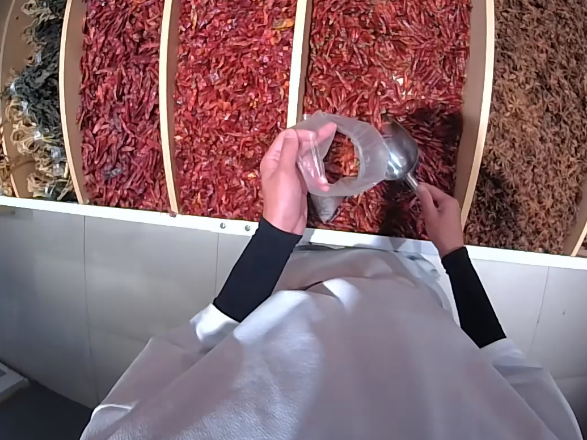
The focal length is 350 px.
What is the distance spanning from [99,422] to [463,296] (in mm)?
479

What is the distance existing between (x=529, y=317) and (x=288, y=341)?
1697 mm

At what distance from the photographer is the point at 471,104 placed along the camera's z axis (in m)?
0.55

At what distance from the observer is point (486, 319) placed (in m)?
0.43

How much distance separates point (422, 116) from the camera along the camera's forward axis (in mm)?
616

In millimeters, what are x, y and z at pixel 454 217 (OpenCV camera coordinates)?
(246, -6, 497)

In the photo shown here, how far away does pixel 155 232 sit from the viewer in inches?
64.44

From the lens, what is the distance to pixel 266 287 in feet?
1.37

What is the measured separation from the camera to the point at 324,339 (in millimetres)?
318

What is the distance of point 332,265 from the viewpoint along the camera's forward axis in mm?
570

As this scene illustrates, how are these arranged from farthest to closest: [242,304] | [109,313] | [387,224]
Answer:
1. [109,313]
2. [387,224]
3. [242,304]

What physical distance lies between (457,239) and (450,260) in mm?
33

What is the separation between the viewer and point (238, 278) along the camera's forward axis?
413 millimetres

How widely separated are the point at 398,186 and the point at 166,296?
4.543ft

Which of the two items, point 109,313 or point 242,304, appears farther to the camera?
point 109,313

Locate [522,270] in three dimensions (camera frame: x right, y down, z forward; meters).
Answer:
(1.112, 0.240, 1.422)

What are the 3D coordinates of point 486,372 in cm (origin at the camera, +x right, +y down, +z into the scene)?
(20.6, 16.3, 30.7)

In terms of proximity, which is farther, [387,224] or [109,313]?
[109,313]

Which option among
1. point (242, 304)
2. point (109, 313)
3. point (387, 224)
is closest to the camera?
point (242, 304)

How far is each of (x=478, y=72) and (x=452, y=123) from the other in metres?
0.12

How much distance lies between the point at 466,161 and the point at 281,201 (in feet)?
1.27

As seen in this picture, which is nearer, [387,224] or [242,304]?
[242,304]

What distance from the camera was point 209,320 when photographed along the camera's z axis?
1.387 feet
